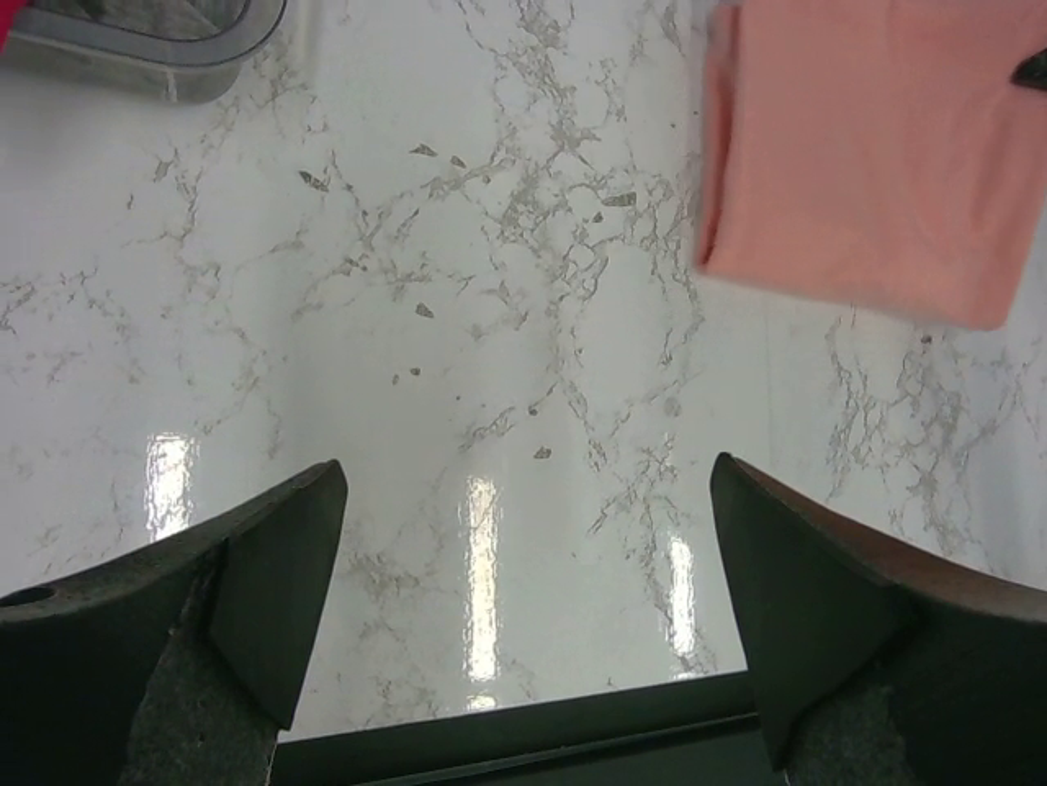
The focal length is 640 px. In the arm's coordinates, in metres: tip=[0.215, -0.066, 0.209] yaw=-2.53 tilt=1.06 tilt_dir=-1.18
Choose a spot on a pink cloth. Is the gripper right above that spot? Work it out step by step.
Pink cloth: pixel (874, 176)
Spot straight below the gripper: (390, 480)
Gap right in the image ≈ 0.330 m
Gap up in the image ≈ 0.212 m
Image right, in the arm's axes = (cos(yaw), sin(yaw)) = (cos(-2.53), sin(-2.53)) = (-0.819, -0.574)
Image up, in the arm's axes = (-sin(yaw), cos(yaw)) = (0.574, -0.819)
Move = gap right · image right + gap up · image up = 0.330 · (-0.819, -0.574) + 0.212 · (0.574, -0.819) = (-0.149, -0.363) m
New position = tip + move = (0.215, -0.066) + (-0.149, -0.363) = (0.066, -0.429) m
Length of the move = √((-0.149)² + (-0.363)²) = 0.392 m
Lined up (within 0.02 m)? 0.392 ≥ 0.02, so no
